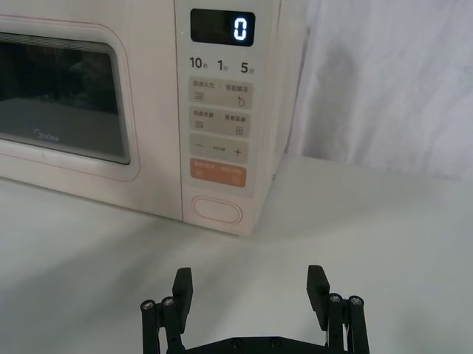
- length the button at x=216, y=209 please
- Taking its longest dimension, the button at x=216, y=209 measures about 5.7 cm.
- Checking: how far is the button at x=216, y=209 from the display at x=222, y=27?
- The distance of the button at x=216, y=209 from the display at x=222, y=27 is about 17.6 cm.
- Can you estimate how long the orange key at x=218, y=173 is?
- The actual length of the orange key at x=218, y=173 is close to 5.8 cm.
- What distance separates the orange key at x=218, y=173 from the camera?
- As far as I can tell, the orange key at x=218, y=173 is 29.2 cm from the camera.
